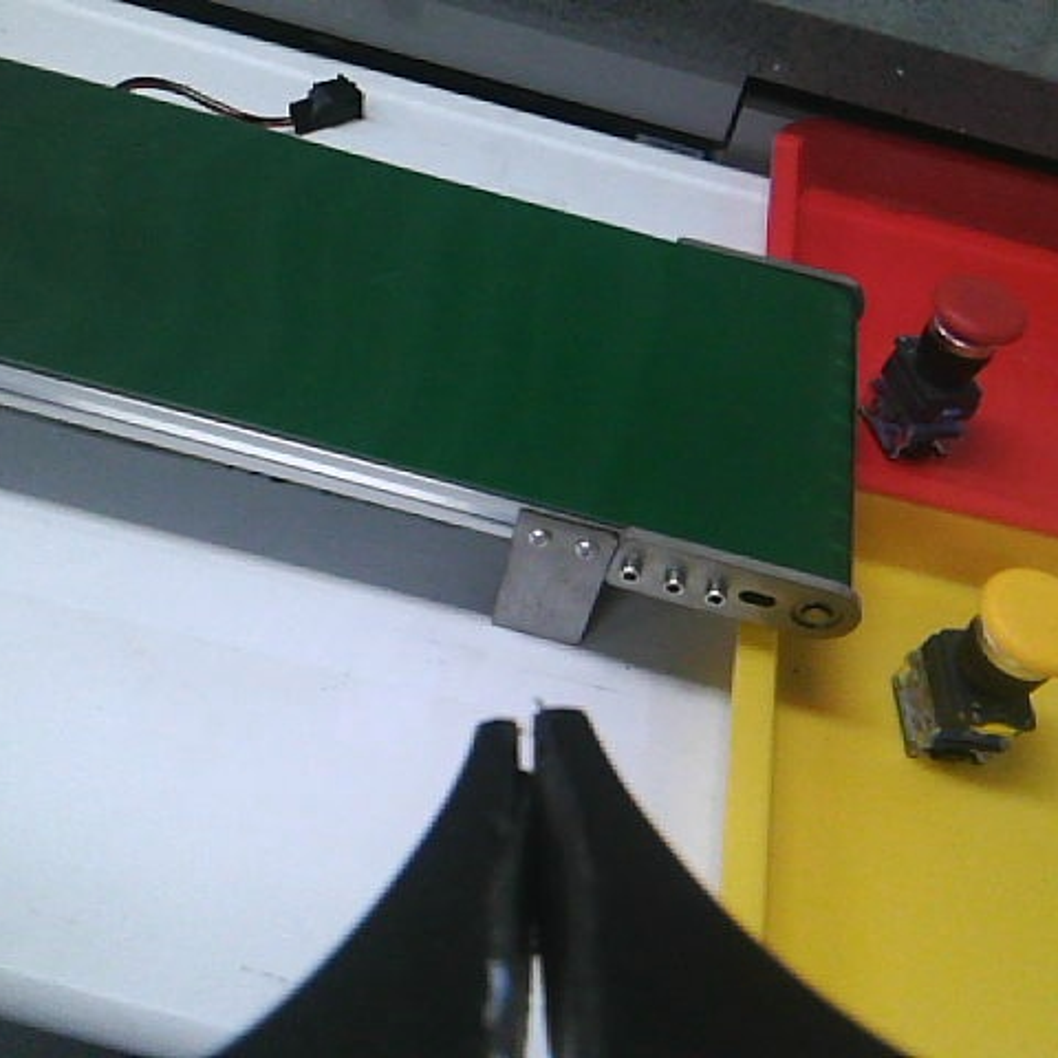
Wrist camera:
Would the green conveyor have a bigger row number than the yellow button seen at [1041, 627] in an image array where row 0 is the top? No
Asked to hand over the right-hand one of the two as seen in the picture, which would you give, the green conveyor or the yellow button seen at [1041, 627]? The yellow button
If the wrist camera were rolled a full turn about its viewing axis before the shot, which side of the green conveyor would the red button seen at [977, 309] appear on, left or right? Right
